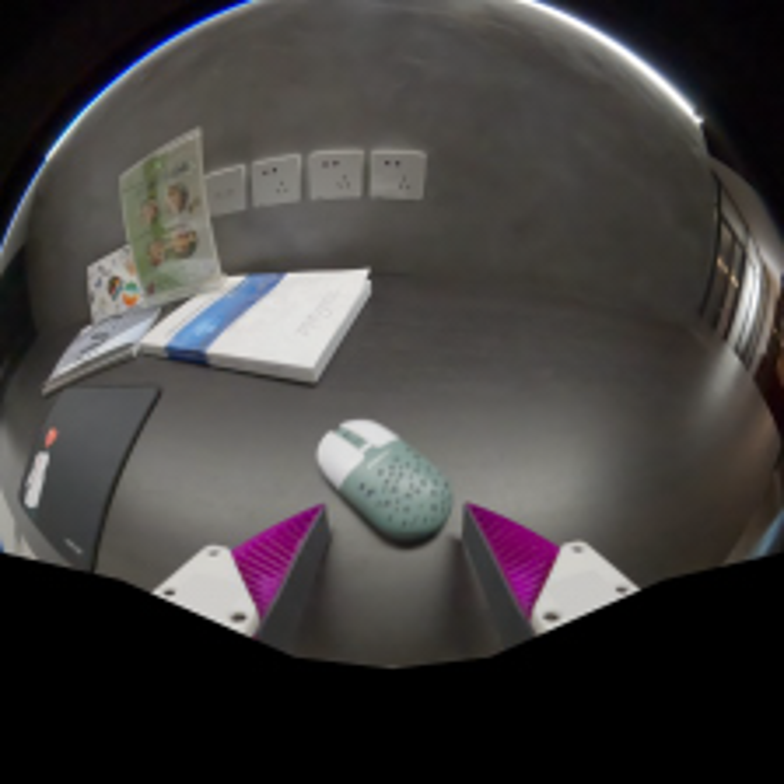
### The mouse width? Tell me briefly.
The real-world width of the mouse is close to 2.3 in.

